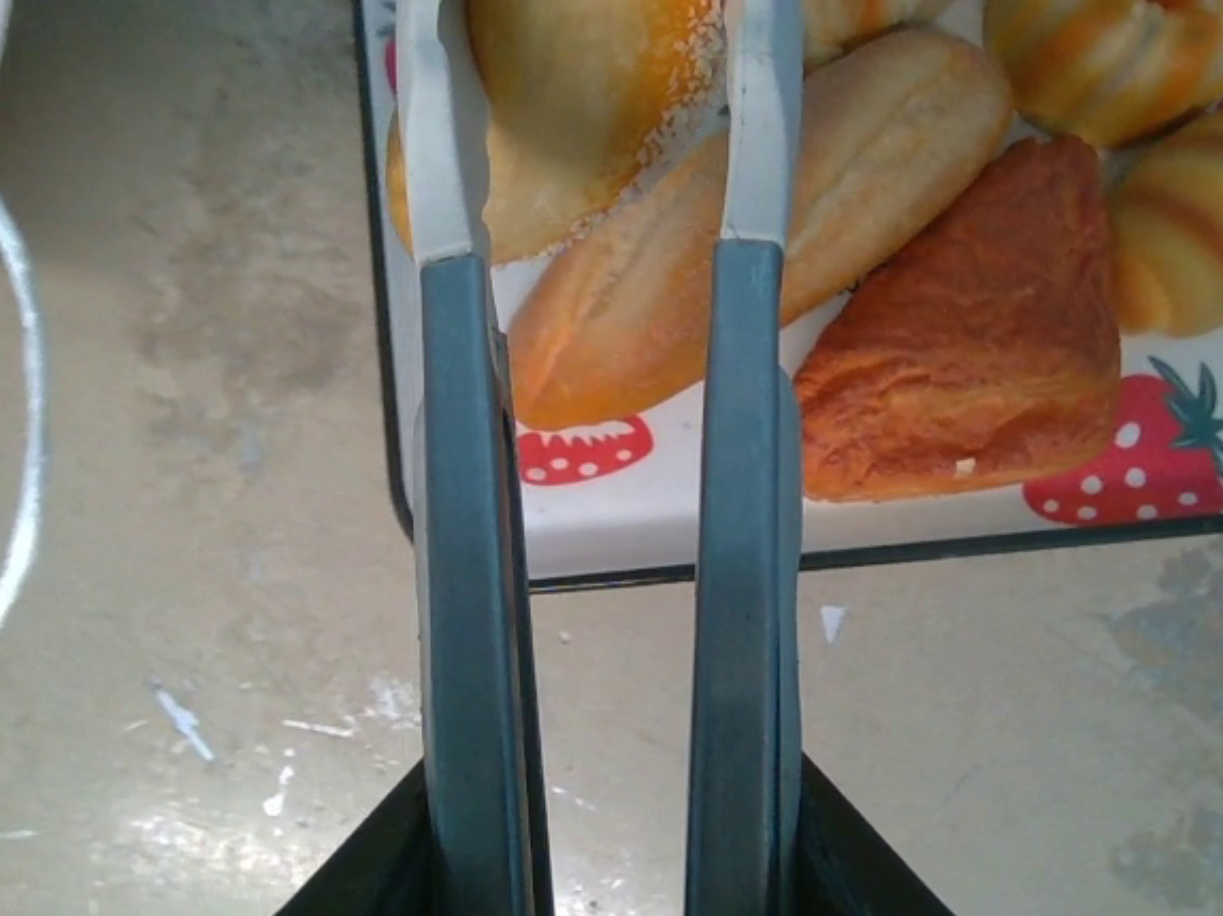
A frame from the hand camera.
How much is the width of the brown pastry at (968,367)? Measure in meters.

0.087 meters

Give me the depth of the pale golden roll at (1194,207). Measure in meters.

0.267 meters

